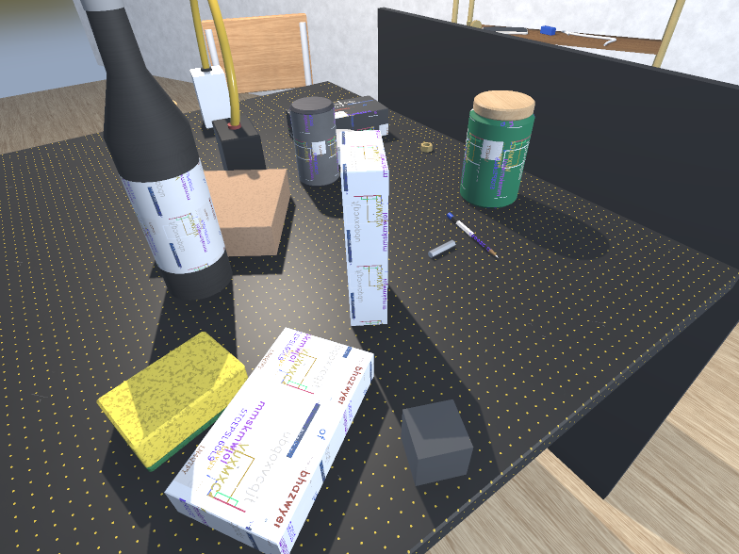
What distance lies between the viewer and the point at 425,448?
0.32 m

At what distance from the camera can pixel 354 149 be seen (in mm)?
384

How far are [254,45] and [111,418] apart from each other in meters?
1.86

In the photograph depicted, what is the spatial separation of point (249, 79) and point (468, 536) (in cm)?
187.5

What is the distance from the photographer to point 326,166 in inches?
26.66

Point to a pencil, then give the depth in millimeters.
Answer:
(471, 234), 581 millimeters

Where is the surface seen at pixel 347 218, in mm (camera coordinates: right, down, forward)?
(-19, -51, 379)

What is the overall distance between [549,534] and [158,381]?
108.4 cm

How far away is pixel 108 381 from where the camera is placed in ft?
1.37

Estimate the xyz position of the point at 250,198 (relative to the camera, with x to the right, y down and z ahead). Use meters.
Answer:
(-0.160, -0.106, 0.589)

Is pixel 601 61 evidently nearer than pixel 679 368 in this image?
Yes

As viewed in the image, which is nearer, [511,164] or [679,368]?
[511,164]

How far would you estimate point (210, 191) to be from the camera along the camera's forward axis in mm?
604

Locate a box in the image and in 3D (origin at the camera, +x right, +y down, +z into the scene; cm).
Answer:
(366, 224), at (-0.3, -4.6, 38.5)

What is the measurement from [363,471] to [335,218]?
37.3 cm

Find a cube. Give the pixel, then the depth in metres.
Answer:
(435, 442), 0.321 metres

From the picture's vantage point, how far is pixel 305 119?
626 mm

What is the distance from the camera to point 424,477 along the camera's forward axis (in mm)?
331

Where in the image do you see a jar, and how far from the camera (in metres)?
(496, 148), 0.576 metres

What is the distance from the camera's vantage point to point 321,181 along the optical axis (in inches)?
27.16

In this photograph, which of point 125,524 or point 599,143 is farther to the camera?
point 599,143
